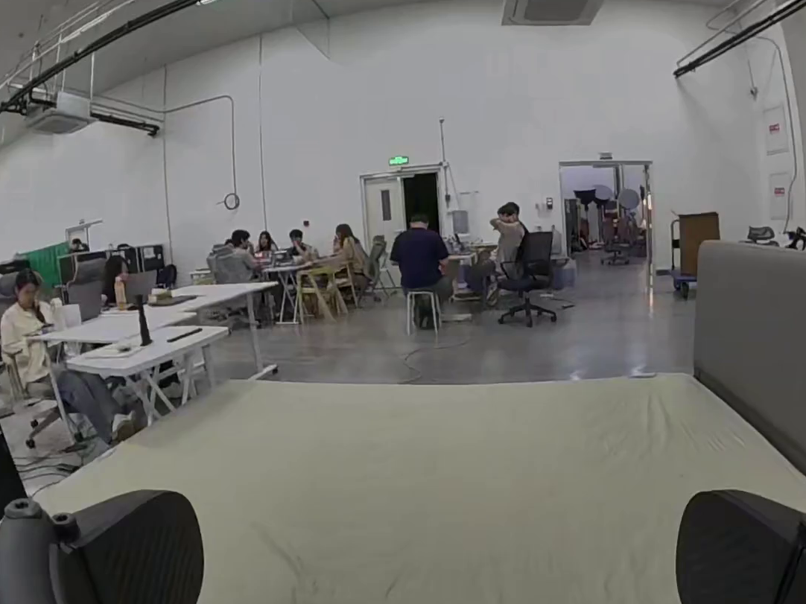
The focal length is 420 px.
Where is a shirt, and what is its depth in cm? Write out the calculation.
Pixel: (421, 250)
Edge pixels: (409, 229), (431, 285)
Span in pixels = √((431 - 409)² + (285 - 229)²) = 60 px
Physical span ≈ 60.1 cm
Depth = focal length · physical span / span in pixels = 420 · 60.1 / 60 = 420.7 cm
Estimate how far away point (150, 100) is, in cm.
761.2
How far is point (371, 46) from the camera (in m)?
6.984
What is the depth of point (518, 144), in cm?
702.4
